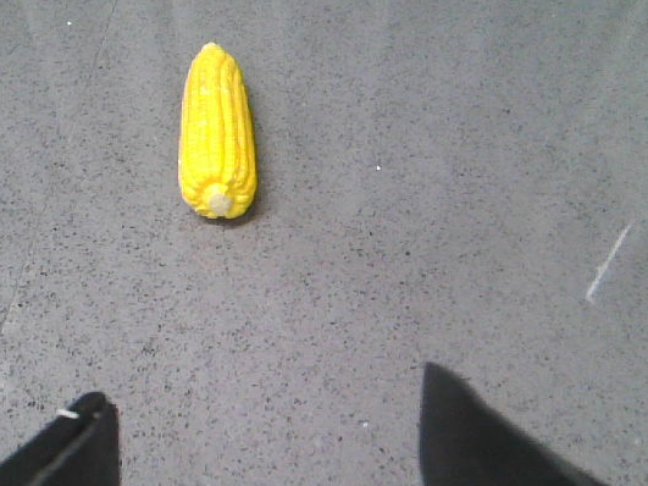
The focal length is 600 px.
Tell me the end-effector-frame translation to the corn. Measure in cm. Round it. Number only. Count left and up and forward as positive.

[+3, +0, +27]

